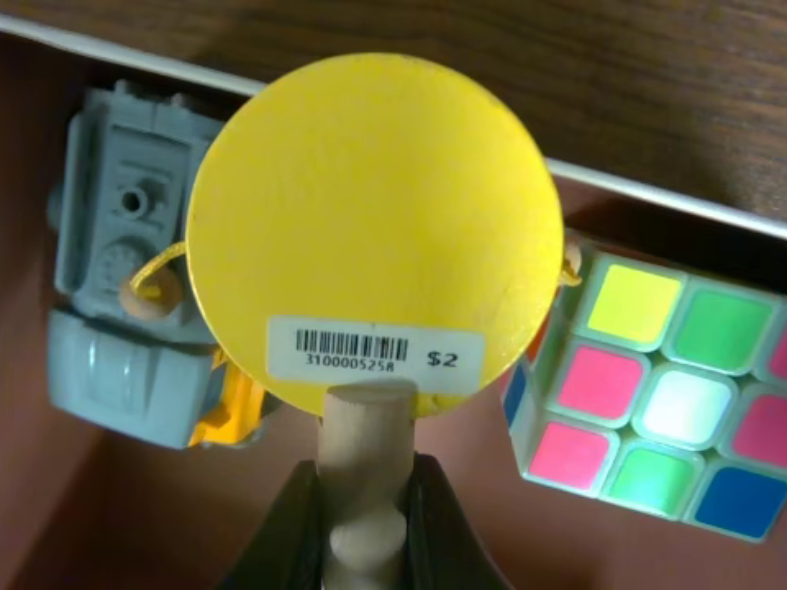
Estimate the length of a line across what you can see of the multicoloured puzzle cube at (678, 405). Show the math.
Real size ~ 5.7 cm
Edges: (649, 513), (712, 279)
Apparent size = sqrt((712 - 649)**2 + (513 - 279)**2) = 242 px
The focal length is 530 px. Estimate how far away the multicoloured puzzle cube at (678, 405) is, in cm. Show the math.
Depth = focal length * real size / apparent size = 530 * 5.7 / 242 = 12.5 cm
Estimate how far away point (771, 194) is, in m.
0.156
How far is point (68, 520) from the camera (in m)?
0.195
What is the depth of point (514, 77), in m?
0.160
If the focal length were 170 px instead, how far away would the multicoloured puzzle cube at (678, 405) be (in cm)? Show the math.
Depth = focal length * real size / apparent size = 170 * 5.7 / 242 = 4.0 cm
